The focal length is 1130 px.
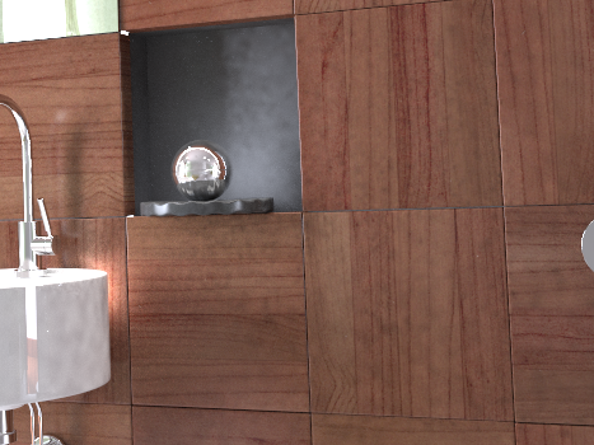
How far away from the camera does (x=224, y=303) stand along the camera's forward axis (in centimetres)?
187

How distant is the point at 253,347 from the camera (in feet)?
6.08

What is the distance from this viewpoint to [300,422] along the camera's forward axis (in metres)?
1.83

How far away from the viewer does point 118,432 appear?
1936mm

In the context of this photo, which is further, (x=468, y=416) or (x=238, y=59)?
(x=238, y=59)

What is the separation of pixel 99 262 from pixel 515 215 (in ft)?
2.31

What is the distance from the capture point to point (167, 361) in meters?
1.90

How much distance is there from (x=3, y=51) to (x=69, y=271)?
418 millimetres

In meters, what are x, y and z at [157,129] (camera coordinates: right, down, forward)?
(-0.25, -0.17, 2.02)

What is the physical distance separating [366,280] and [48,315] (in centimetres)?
50

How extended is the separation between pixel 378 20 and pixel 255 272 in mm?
451

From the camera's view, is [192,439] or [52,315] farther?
[192,439]

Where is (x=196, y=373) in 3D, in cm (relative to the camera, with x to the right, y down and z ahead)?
(-17, 25, 189)

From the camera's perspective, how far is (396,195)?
1.77 metres

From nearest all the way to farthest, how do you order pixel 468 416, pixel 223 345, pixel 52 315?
pixel 52 315, pixel 468 416, pixel 223 345

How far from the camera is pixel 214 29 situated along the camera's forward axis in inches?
77.2

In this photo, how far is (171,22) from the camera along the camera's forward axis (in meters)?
1.88

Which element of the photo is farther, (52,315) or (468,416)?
(468,416)

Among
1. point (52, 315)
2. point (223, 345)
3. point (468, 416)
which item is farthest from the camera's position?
point (223, 345)

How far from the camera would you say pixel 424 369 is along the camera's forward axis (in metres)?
1.77

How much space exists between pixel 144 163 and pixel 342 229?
1.36ft

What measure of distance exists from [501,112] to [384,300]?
341 millimetres

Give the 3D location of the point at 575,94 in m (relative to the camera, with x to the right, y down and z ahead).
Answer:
(0.41, -0.19, 1.67)
